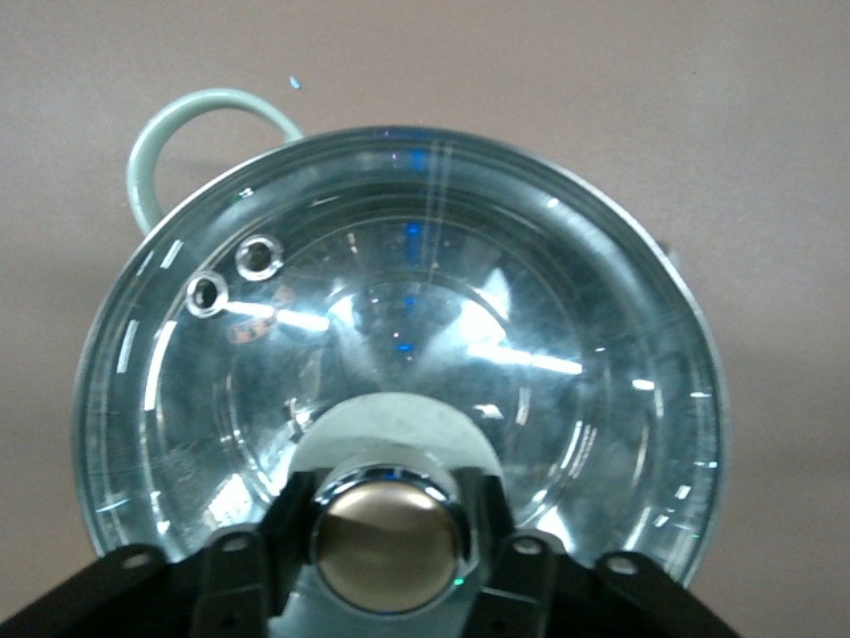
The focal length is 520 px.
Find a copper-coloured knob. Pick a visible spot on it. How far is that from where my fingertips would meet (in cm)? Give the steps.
Where the fingertips would meet: at (396, 519), depth ≈ 16.4 cm
Copper-coloured knob: at (385, 548), depth ≈ 13.3 cm
Forward = object depth - fingertip depth = 13.3 - 16.4 = -3.1 cm
Right of the fingertips ≈ -0.1 cm
Down from the fingertips ≈ -0.4 cm
Distance = √(forward² + right² + down²) = √((-3.1)² + (-0.1)² + (-0.4)²) = 3.1 cm
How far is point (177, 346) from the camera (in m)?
0.197
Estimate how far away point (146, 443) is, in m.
0.198
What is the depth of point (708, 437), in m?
0.183
